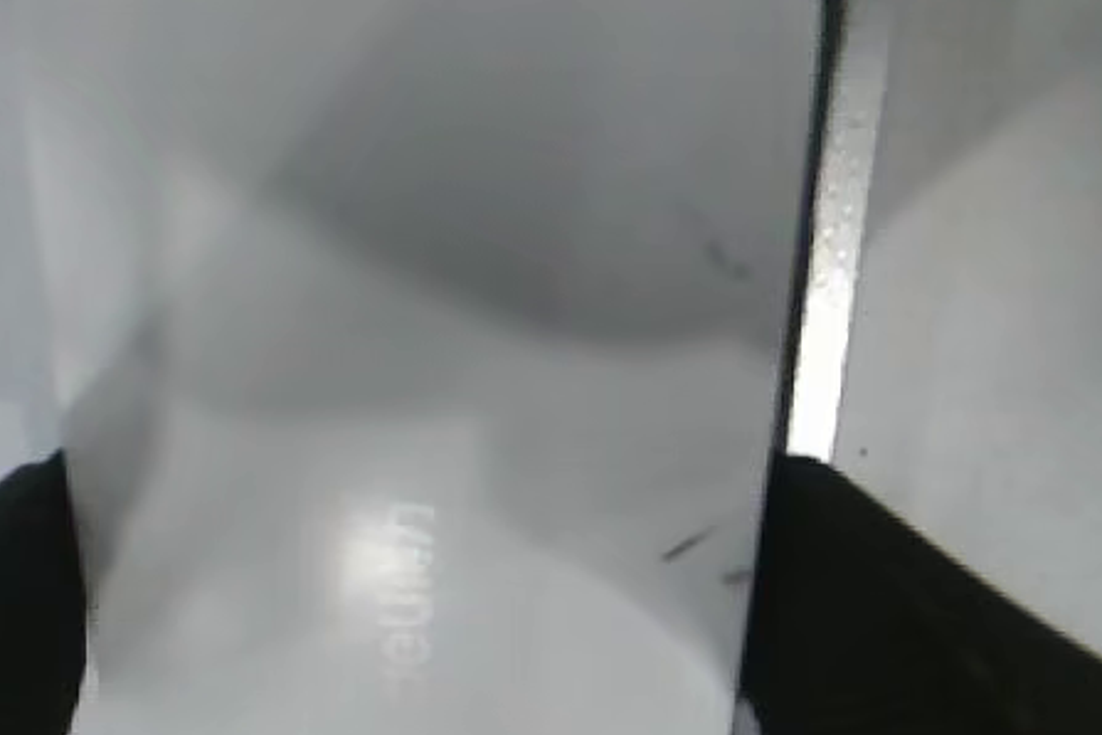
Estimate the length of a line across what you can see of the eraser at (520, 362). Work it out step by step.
Real span: about 5.8 cm
Edge pixels: (70, 362), (777, 362)
Span in the image = 777 - 70 = 707 px
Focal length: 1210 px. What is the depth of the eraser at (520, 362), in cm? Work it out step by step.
Distance from the camera = focal length * real span / span in the image = 1210 * 5.8 / 707 = 9.9 cm
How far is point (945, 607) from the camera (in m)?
0.089
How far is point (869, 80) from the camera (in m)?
0.126
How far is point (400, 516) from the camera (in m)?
0.104
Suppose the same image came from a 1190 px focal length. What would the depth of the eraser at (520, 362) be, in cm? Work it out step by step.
Distance from the camera = focal length * real span / span in the image = 1190 * 5.8 / 707 = 9.8 cm
